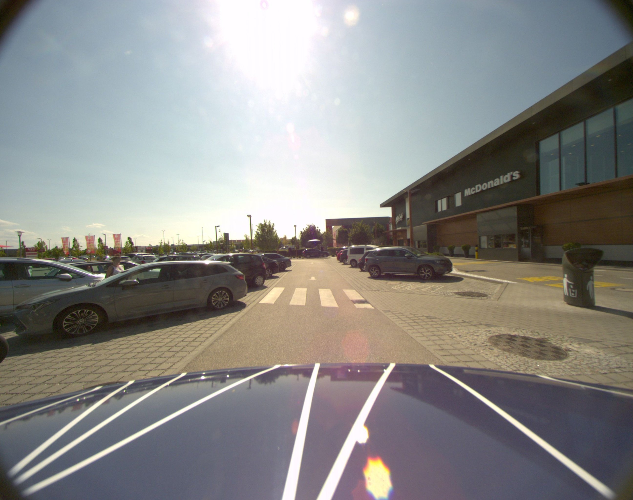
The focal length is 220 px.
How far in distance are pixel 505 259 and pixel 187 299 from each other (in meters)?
19.5

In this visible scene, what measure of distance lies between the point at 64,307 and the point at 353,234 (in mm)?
41832

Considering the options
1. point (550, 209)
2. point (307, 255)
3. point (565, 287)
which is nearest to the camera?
point (565, 287)

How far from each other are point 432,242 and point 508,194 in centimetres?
1037

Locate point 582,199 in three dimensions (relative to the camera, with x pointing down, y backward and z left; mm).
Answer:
(-2887, -12187, -14513)

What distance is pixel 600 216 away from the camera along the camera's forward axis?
11421 millimetres

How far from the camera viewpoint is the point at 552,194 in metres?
12.2

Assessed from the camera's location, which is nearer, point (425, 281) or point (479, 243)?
point (425, 281)

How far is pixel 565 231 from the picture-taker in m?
13.1

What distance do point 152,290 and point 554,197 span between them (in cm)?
1893

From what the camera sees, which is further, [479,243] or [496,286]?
[479,243]

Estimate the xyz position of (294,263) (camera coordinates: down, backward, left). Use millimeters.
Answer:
(1352, -26474, 2816)

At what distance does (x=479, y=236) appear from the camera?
18.3 metres

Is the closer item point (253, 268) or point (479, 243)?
point (253, 268)

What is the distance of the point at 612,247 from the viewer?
1104 cm

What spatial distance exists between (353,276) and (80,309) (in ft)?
38.1

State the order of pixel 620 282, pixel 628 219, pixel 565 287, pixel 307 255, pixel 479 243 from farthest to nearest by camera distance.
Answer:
pixel 307 255 → pixel 479 243 → pixel 628 219 → pixel 620 282 → pixel 565 287

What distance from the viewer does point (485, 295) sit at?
742cm

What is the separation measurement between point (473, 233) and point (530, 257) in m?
5.86

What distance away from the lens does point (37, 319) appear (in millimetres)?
4066

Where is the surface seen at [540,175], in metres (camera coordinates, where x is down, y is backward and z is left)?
(-5.02, -14.57, -14.59)

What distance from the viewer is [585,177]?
12072mm

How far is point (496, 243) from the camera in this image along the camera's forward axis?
17.5 meters
